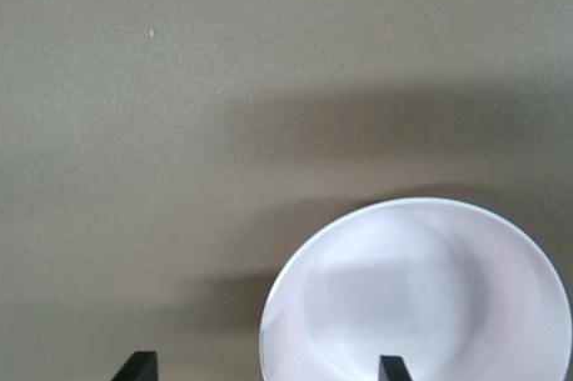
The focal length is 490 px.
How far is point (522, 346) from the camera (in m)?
0.20
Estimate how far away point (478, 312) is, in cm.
22.1
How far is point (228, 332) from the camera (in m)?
0.23
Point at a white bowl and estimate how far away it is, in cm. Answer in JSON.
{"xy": [432, 281], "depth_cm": 22.2}
